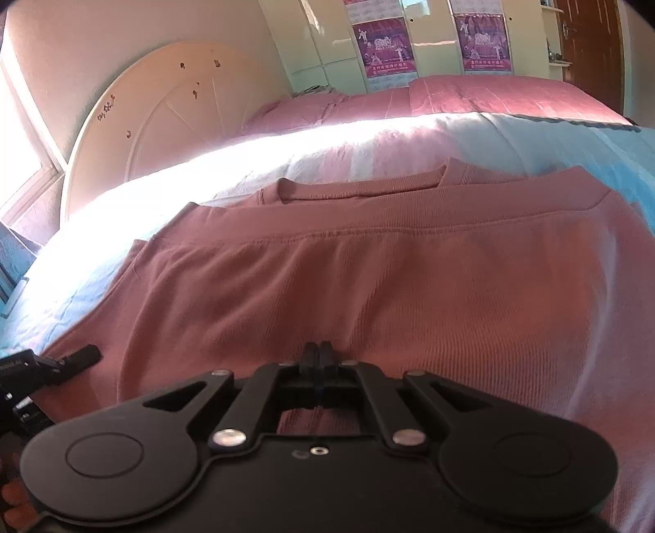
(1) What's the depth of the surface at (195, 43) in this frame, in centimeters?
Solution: 106.1 centimeters
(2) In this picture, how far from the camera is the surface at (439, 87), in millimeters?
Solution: 1166 millimeters
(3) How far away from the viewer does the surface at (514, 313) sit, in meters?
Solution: 0.140 meters
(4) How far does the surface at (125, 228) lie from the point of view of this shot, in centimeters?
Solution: 39.5 centimeters
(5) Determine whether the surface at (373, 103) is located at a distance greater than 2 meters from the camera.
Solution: no
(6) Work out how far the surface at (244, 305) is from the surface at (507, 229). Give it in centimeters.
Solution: 18.6 centimeters
